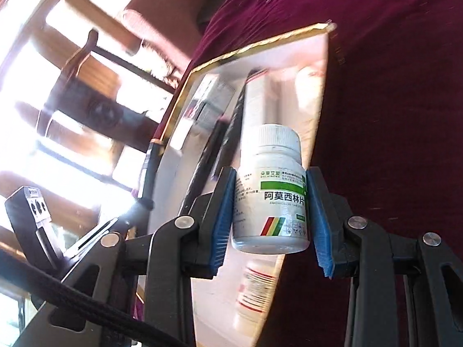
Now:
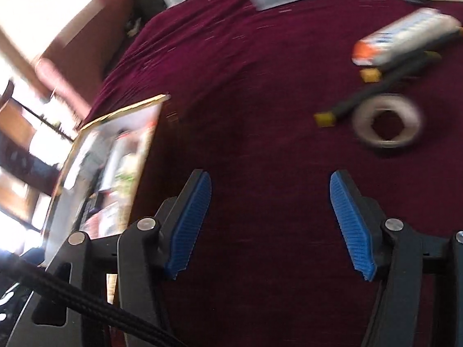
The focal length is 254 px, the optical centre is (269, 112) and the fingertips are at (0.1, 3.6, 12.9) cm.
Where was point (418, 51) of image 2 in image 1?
out of view
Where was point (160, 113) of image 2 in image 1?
[328, 46]
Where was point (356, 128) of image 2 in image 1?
out of view
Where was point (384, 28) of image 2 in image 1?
out of view
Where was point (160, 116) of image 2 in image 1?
[329, 49]
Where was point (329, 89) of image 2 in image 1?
out of view
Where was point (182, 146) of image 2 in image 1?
[354, 95]
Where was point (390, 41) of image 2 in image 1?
out of view
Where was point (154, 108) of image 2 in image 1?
[315, 39]
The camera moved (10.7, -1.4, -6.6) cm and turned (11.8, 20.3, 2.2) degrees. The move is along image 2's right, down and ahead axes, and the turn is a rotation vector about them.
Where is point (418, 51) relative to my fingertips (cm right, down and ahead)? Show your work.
Match in image 1: out of view, so can't triangulate
Depth by eye ~ 23.4 cm
Right of the camera ~ 16.2 cm
Down from the camera ~ -6.6 cm
Offset = (right, down, depth) - fingertips = (16.2, -6.6, 23.4) - (0.1, 3.6, 12.9) = (16.1, -10.2, 10.5) cm
Between the fingers? no
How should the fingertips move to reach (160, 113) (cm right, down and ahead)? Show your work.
Match in image 1: (328, 46)
Lens distortion: too large to triangulate
Depth by eye ~ 29.6 cm
Right of the camera ~ -13.6 cm
Down from the camera ~ 0.2 cm
Offset = (right, down, depth) - fingertips = (-13.6, 0.2, 29.6) - (0.1, 3.6, 12.9) = (-13.7, -3.4, 16.7) cm
Between the fingers? no
